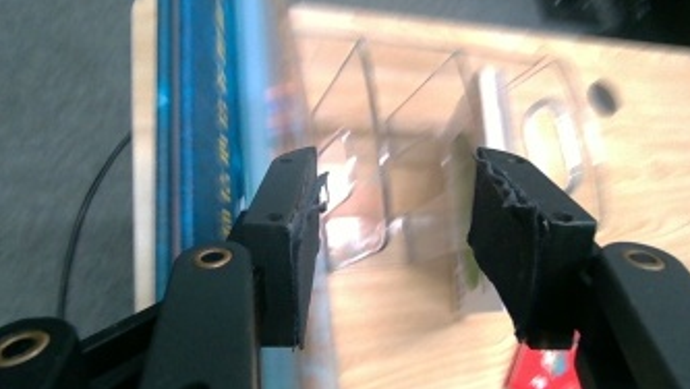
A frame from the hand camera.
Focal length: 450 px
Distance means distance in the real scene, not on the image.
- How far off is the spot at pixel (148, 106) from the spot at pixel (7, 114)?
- 785 millimeters.
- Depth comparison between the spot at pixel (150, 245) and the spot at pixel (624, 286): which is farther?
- The spot at pixel (150, 245).
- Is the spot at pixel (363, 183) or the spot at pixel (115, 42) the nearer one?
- The spot at pixel (363, 183).
